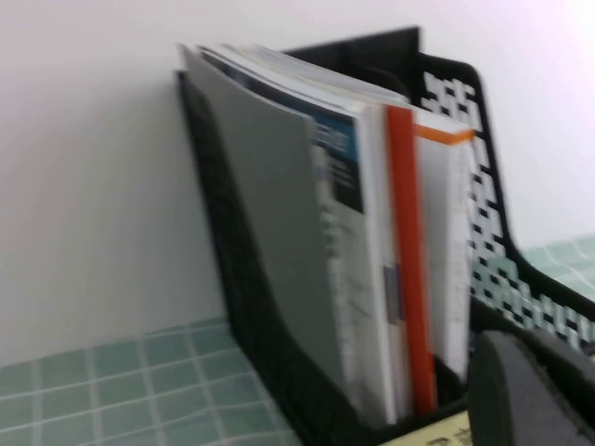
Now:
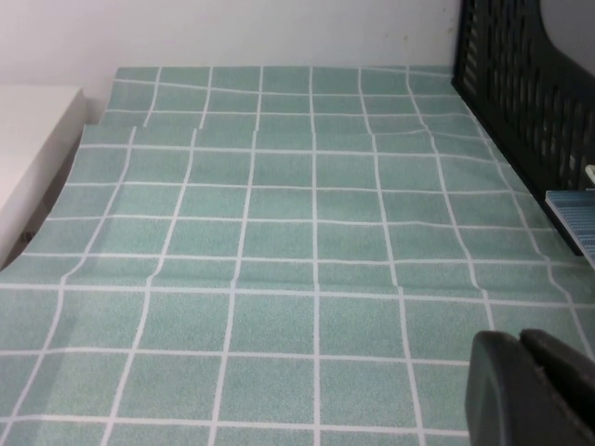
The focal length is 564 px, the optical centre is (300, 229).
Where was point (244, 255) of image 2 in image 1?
out of view
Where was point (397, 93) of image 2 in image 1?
[180, 358]
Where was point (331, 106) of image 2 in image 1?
[114, 394]
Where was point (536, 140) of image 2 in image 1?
[304, 415]
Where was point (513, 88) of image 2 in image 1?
[277, 361]
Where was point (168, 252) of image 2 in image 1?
out of view
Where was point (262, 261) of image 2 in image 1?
out of view
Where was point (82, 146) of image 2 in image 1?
out of view
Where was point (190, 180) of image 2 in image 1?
out of view
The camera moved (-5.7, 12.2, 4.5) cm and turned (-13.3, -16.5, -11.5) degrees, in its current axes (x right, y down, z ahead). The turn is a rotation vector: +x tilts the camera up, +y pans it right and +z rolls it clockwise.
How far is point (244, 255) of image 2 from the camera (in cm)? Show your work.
In image 1: out of view, so can't triangulate
Estimated depth: about 37.7 cm
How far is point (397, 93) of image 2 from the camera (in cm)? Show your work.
In image 1: (180, 358)
Lens distortion: small
Corrected for the turn = (180, 358) rotated by (13.3, 16.5, 11.5) degrees = (335, 214)
Shift in y = 214 - 93 = 121 px
Pixels from centre = 214 - 229 = -15 px
Depth = (focal length * move down - pixels from centre * move ahead) / shift = (564 * 12.2 - (-15) * 4.5) / 121 = (6880.8 - (-67.5)) / 121 = 6948.3 / 121 = 57.4 cm
